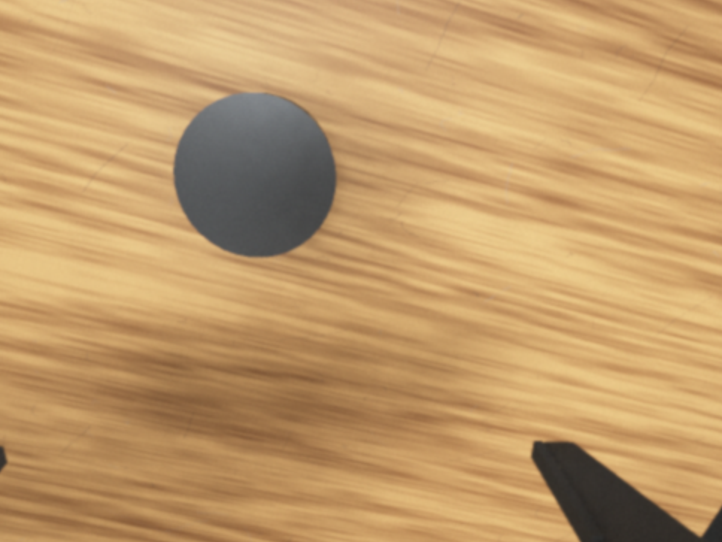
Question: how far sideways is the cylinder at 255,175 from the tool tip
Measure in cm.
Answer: Left: 1.1cm.

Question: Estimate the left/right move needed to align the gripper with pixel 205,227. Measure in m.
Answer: Left: 0.029m.

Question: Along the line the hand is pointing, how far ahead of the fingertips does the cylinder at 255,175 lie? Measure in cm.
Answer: 9.2cm.

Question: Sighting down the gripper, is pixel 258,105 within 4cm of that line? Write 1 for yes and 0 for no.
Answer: 0

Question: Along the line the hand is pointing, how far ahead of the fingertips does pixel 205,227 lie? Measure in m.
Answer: 0.092m.

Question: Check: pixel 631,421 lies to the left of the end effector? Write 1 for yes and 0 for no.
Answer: 0

